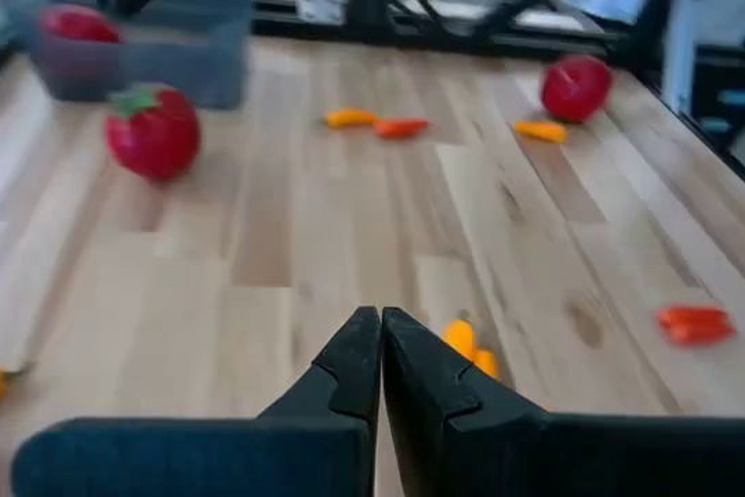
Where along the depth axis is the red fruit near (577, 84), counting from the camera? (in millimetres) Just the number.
446
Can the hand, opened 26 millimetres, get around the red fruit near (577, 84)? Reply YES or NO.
NO
